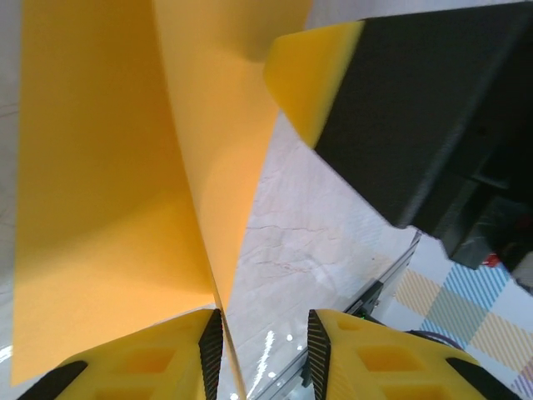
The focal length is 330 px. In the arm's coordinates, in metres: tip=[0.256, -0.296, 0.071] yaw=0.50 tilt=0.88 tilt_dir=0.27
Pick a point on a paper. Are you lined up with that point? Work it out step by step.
Paper: pixel (127, 208)
Spot straight below the gripper: (152, 241)
Offset right in the picture ≈ -0.006 m
Offset up in the picture ≈ 0.019 m
Picture right, in the arm's axes = (cos(yaw), sin(yaw)) = (cos(0.50), sin(0.50)) = (0.878, 0.479)
Picture up, in the arm's axes = (-sin(yaw), cos(yaw)) = (-0.479, 0.878)
Move = offset right × picture right + offset up × picture up = -0.006 × (0.878, 0.479) + 0.019 × (-0.479, 0.878) = (-0.014, 0.014) m
Goal = tip + move = (0.256, -0.296) + (-0.014, 0.014) = (0.242, -0.282) m
Length of the move = √((-0.014)² + 0.014²) = 0.01980 m
Lined up (within 0.02 m)? 0.01980 < 0.02, so yes
